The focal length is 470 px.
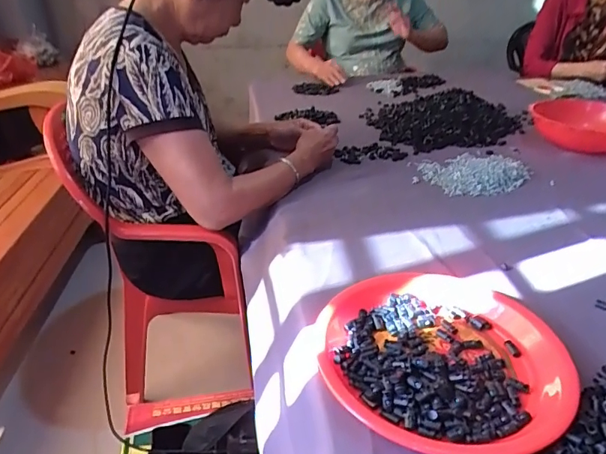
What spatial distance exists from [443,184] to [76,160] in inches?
27.07

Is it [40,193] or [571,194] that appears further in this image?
[40,193]

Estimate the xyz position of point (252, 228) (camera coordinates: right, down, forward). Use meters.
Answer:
(-0.094, 0.003, 0.878)

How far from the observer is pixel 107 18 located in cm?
78.0

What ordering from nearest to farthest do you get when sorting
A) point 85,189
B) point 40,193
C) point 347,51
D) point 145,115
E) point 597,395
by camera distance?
1. point 597,395
2. point 145,115
3. point 85,189
4. point 40,193
5. point 347,51

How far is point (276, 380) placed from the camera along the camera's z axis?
0.599 meters

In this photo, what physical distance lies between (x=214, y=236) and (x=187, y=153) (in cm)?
15.6

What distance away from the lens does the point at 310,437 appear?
467 millimetres

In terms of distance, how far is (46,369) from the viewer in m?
1.260

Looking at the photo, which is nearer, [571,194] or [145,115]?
[145,115]

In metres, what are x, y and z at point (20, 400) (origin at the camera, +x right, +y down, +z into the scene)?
(-0.708, 0.435, 1.160)

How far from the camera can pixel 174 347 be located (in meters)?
1.403

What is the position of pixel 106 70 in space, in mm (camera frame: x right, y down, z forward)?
(-326, -259, 772)

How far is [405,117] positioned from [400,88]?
0.363 meters

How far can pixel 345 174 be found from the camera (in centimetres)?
96.4

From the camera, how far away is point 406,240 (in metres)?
0.765

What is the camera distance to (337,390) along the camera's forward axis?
477 mm

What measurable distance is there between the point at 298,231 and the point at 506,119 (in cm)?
70.5

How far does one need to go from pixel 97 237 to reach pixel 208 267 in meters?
0.933

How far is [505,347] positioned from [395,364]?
137mm

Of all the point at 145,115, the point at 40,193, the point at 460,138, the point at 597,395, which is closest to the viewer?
the point at 597,395

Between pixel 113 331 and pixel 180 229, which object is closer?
pixel 180 229

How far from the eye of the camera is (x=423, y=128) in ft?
3.748
